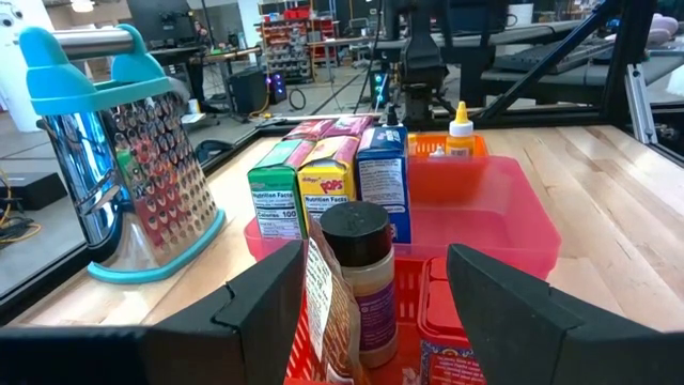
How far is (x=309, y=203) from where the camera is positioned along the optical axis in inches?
9.98

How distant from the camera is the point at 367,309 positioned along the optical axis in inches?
7.73

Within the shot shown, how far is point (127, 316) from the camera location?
0.302 meters

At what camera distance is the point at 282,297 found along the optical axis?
3.18 inches

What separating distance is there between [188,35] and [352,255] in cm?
390.1

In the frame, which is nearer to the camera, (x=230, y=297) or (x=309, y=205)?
(x=230, y=297)

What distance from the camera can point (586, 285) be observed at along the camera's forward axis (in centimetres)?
29.2

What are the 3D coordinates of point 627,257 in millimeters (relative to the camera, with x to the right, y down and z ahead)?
(259, 56, 314)

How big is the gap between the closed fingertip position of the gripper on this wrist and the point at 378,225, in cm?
7.3

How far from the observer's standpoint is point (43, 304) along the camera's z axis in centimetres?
34.1

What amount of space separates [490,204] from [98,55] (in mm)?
409

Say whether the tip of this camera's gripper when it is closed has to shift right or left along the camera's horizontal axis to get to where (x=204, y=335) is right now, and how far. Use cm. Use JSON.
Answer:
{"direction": "left", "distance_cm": 2.9}

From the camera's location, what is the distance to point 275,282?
0.076 m

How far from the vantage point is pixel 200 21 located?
3441mm

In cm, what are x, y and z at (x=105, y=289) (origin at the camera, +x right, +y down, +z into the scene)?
(-23.9, 9.3, 34.1)

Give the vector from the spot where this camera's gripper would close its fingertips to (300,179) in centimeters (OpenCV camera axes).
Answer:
(-4.2, -3.1, 13.8)

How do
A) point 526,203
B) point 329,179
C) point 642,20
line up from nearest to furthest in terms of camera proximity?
point 329,179, point 526,203, point 642,20

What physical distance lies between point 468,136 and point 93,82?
0.417 meters

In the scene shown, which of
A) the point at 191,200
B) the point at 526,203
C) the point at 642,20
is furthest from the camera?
the point at 642,20

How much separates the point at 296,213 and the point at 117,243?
227mm

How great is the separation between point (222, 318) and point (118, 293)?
34.4 cm

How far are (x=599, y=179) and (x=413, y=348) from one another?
366 millimetres

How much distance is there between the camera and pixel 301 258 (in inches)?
3.90

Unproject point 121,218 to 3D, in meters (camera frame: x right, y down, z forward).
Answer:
(-0.225, 0.023, 0.345)

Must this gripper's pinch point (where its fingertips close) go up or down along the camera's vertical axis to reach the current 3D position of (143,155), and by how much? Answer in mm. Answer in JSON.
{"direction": "up", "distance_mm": 59}

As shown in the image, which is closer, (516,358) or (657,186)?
(516,358)

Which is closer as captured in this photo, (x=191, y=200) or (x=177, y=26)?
(x=191, y=200)
